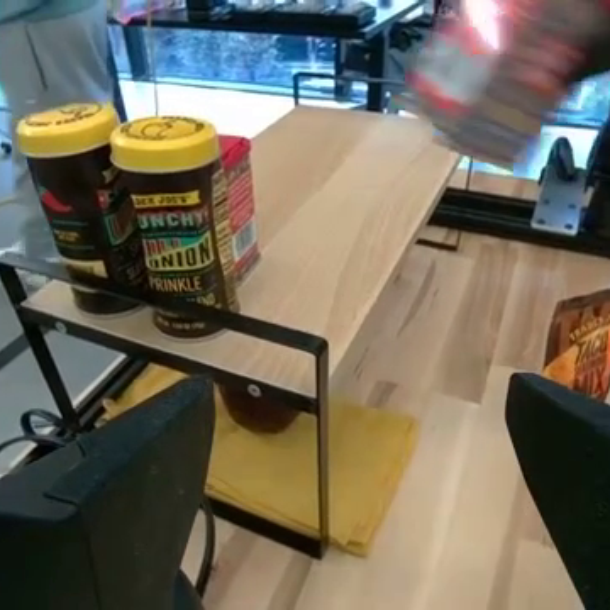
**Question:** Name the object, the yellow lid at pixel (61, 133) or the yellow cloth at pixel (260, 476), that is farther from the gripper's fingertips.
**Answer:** yellow cloth

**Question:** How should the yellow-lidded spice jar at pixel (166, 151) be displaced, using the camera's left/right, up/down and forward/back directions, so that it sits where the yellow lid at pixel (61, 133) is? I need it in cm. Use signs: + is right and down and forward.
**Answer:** -5.3, -1.4, +1.6

